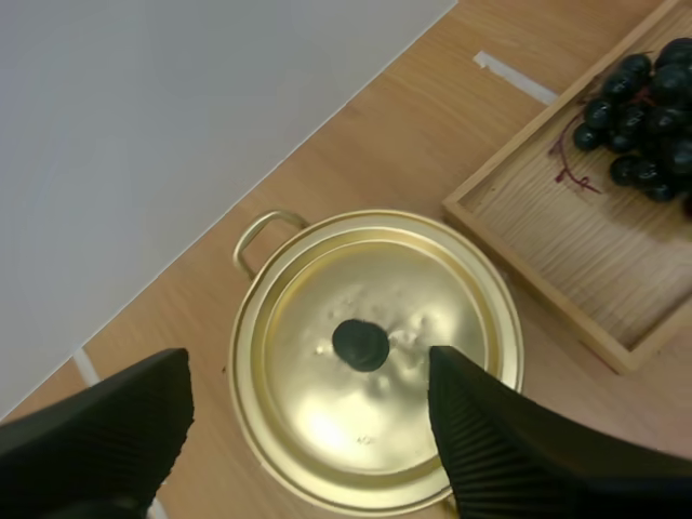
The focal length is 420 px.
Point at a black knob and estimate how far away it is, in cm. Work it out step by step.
Pixel: (361, 343)
Edges: (347, 362), (375, 324)
Span in the image = √((375 − 347)² + (362 − 324)²) = 47 px
Physical span ≈ 2.5 cm
Depth = focal length × physical span ÷ span in the image = 420 × 2.5 ÷ 47 = 22.3 cm
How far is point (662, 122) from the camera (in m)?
0.25
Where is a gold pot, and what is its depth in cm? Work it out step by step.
Pixel: (337, 426)
Edges: (229, 362), (522, 362)
Span in the image = 522 − 229 = 293 px
Physical span ≈ 16.9 cm
Depth = focal length × physical span ÷ span in the image = 420 × 16.9 ÷ 293 = 24.2 cm
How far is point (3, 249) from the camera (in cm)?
27.6
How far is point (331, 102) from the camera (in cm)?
38.3
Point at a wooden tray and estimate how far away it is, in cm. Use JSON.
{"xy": [607, 256], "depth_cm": 28.1}
